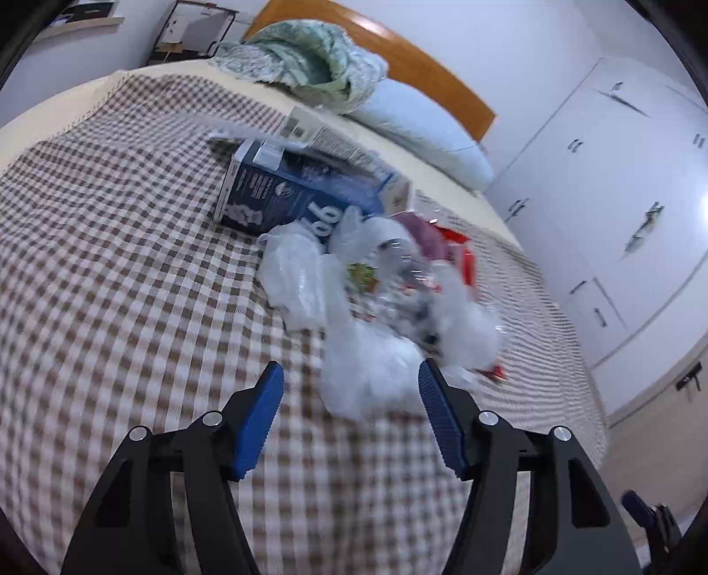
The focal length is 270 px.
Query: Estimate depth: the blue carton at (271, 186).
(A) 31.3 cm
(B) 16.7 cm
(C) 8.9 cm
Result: B
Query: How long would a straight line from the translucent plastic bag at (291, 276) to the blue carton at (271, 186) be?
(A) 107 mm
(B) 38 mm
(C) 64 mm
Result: C
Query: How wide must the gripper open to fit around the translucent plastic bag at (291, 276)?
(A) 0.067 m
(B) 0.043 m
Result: B
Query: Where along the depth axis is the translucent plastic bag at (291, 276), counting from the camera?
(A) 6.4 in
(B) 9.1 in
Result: A
